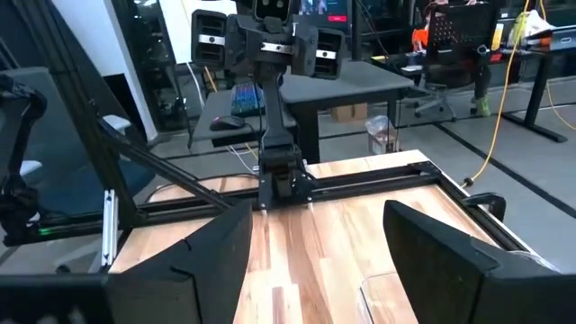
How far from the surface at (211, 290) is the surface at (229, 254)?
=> approx. 1.2 centimeters
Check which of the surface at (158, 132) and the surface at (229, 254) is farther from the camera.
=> the surface at (158, 132)
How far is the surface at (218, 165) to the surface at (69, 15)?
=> approx. 199.6 centimeters
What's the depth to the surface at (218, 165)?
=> approx. 277.0 centimeters
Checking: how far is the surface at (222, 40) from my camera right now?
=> approx. 37.1 centimeters
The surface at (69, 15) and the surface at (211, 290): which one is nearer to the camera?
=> the surface at (211, 290)
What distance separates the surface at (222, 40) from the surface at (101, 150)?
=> approx. 38.9 centimeters
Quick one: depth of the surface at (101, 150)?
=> approx. 58.3 centimeters
